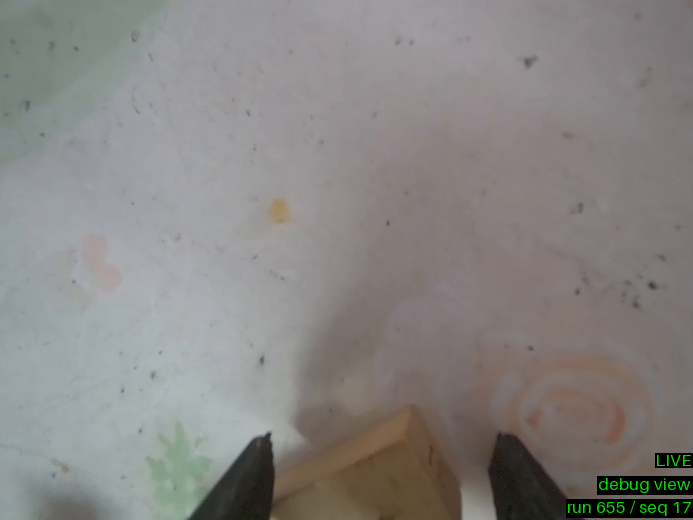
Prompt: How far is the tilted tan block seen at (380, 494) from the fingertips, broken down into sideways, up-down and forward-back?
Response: 0.000 m to the right, 0.001 m down and 0.007 m back

